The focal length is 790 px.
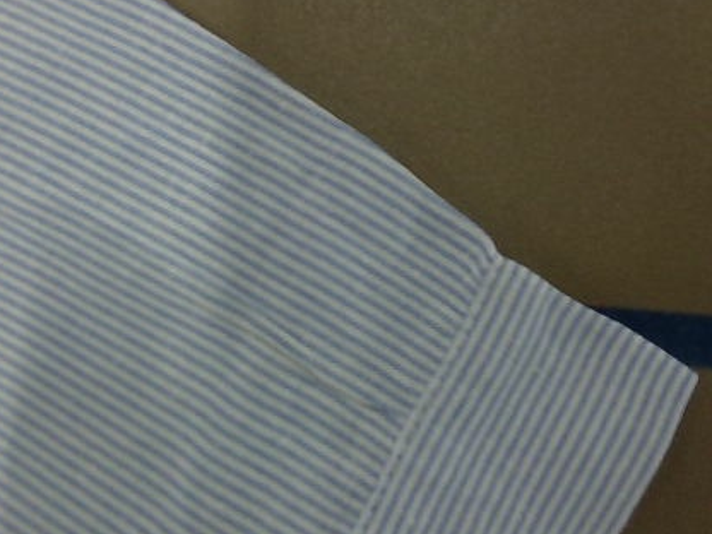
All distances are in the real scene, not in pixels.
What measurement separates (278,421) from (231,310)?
0.076ft

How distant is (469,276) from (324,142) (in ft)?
0.13

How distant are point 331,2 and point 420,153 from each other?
3.6 centimetres

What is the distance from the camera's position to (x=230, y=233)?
6.16 inches

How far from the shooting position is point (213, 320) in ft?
0.51

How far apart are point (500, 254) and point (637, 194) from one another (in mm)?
29

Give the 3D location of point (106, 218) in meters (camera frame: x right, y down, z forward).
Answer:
(-0.050, -0.010, 0.157)

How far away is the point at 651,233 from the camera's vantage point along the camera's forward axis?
154 mm

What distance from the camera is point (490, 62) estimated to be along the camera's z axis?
15.5 centimetres

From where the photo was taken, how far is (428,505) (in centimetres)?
15.4

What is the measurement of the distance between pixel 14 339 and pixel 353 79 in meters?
0.09

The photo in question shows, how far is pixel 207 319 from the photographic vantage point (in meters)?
0.16

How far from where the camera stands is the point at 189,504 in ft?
0.51

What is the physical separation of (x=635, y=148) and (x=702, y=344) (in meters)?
0.04

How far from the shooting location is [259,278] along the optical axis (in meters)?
0.16

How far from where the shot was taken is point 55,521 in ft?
0.51

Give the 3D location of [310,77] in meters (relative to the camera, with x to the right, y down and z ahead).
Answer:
(-0.009, -0.038, 0.156)

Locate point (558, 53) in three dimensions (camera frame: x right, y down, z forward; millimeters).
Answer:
(40, -42, 155)
